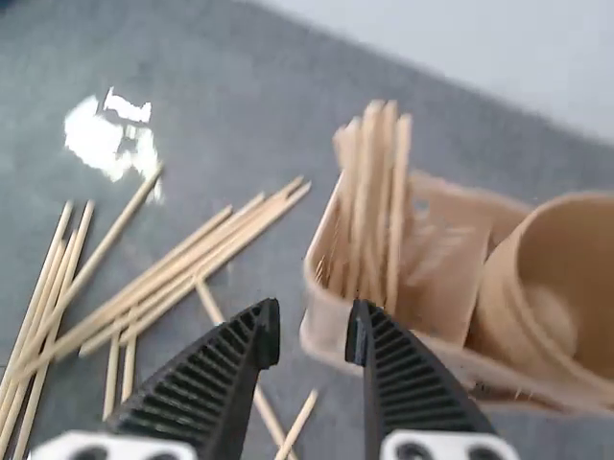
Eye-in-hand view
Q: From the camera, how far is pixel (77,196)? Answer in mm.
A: 355 mm
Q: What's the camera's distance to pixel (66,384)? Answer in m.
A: 0.298 m
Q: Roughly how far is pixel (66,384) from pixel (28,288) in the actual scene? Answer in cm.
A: 8.0 cm
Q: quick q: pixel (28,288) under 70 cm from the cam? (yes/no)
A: Yes
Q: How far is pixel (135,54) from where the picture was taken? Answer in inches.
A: 16.7 in
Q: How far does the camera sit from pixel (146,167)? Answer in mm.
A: 370 mm
